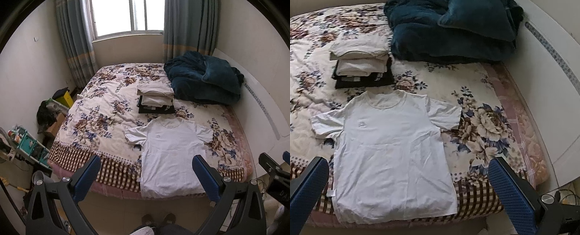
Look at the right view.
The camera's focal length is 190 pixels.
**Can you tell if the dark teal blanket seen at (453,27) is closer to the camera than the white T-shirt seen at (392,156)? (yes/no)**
no

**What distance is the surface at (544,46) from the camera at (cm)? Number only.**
88.4

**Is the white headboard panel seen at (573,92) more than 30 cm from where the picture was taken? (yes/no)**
yes

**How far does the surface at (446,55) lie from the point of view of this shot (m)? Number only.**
1.039

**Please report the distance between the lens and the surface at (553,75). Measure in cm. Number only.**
84.4

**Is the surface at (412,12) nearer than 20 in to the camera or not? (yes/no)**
no

